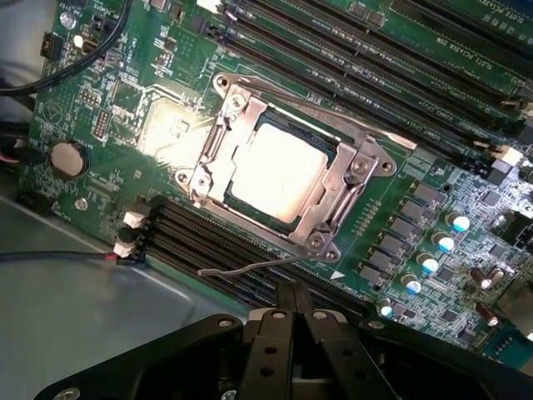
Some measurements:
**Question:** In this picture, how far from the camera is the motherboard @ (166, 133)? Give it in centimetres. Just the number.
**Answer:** 17.9

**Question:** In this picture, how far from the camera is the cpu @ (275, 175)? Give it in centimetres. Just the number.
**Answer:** 16.8

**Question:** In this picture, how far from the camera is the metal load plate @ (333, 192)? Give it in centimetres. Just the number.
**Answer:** 16.6

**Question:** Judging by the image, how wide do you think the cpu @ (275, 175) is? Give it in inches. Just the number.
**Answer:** 1.5

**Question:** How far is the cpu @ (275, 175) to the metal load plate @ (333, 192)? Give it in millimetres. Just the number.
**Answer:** 31

